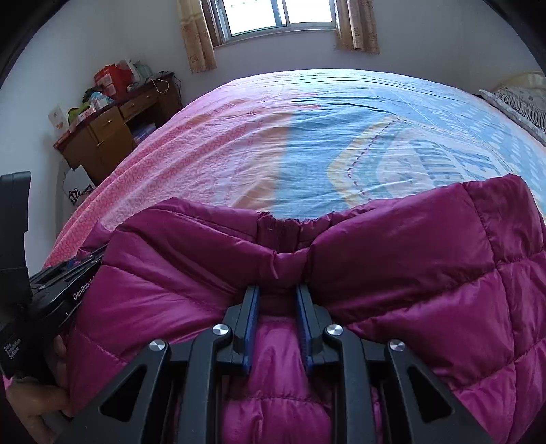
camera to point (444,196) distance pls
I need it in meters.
I'd estimate 0.096 meters.
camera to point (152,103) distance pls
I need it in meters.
I'd estimate 1.222 meters.
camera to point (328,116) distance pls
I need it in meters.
I'd estimate 0.296 meters.
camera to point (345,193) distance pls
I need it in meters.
I'd estimate 0.186 meters.
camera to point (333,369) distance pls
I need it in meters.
I'd estimate 0.066 meters.
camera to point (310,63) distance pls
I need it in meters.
I'd estimate 1.200 meters.
